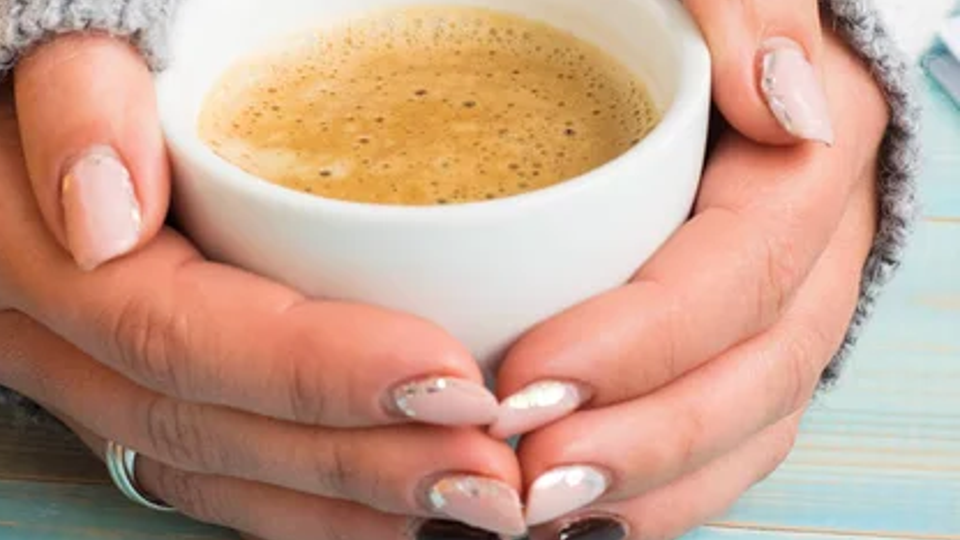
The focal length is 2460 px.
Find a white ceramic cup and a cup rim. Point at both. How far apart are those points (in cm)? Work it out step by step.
White ceramic cup: at (467, 238), depth: about 37.8 cm
Cup rim: at (439, 213), depth: about 37.7 cm
Offset in the image plane: about 0.6 cm
Depth offset = 37.8 - 37.7 = 0.1 cm
Straight-line distance = sqrt(offset in the image plane^2 + depth offset^2) = sqrt(0.6^2 + 0.1^2) = 0.6 cm
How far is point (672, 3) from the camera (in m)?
0.428
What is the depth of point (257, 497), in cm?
42.2
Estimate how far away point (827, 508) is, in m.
0.446
